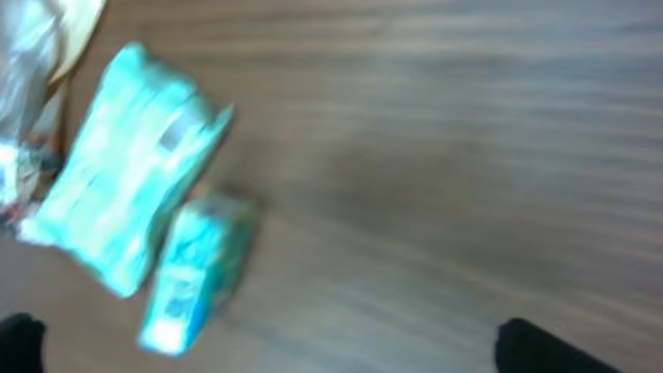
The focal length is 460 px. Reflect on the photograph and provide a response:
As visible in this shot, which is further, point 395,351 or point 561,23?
point 395,351

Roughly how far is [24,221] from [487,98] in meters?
0.281

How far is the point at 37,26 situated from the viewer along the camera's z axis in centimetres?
25.1

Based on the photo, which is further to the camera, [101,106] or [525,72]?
[101,106]

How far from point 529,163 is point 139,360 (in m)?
0.261

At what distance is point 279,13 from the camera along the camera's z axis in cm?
23.5

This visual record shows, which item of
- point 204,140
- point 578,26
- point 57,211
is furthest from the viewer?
point 57,211

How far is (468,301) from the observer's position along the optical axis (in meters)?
0.232

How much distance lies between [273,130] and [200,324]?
107 millimetres

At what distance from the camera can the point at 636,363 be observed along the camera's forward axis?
8.59 inches

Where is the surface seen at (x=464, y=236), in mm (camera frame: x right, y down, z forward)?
(63, 24, 228)

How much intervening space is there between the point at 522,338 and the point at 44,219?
0.271 meters

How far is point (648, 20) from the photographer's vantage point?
0.648 feet

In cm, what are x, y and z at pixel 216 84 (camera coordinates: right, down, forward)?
(-6.4, -5.7, 24.9)

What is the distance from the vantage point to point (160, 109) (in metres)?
0.237

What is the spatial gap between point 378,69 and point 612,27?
98 mm

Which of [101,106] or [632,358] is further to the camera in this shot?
[101,106]

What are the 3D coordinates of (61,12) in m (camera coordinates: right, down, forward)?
(-0.160, -0.103, 0.251)

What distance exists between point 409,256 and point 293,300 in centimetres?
6.9

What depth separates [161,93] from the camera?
242 mm

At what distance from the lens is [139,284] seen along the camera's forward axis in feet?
0.871

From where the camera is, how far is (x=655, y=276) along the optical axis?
0.211m

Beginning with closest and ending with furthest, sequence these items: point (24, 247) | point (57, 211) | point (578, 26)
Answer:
point (578, 26), point (57, 211), point (24, 247)
